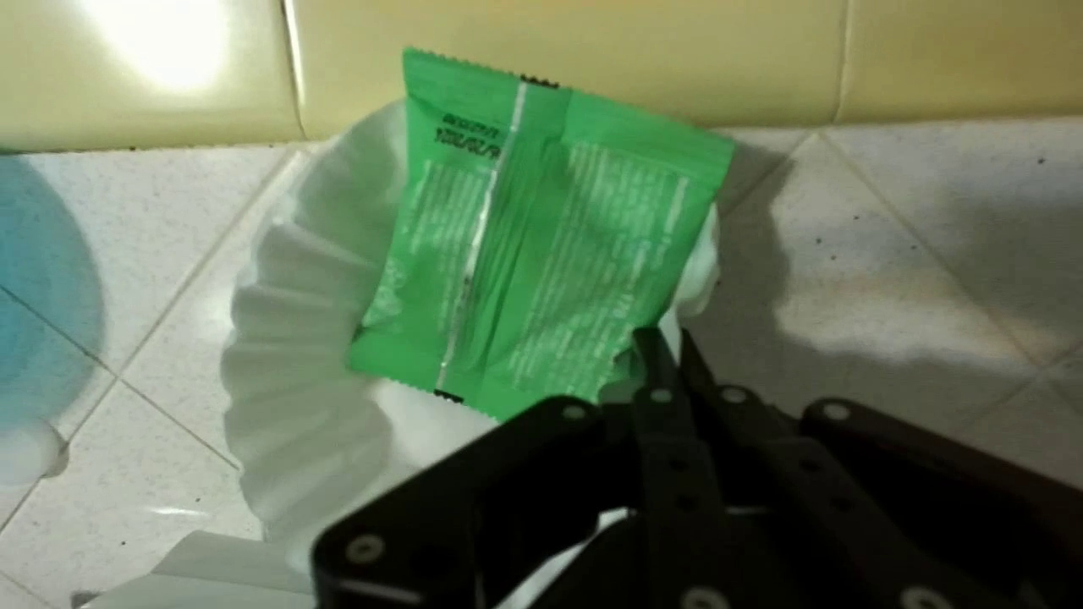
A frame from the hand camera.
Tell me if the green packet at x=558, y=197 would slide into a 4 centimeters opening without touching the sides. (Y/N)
N
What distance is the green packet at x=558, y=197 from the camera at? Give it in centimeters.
16.6 centimeters
